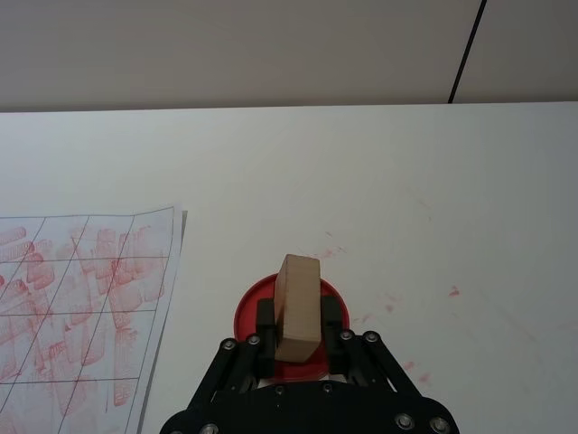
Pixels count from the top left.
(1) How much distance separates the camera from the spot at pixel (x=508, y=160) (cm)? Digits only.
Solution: 29.2
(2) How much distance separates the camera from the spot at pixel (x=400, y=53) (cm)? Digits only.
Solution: 31.3
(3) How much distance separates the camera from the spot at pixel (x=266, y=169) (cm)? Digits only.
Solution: 29.1
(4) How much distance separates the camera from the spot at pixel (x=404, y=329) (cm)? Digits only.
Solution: 21.0
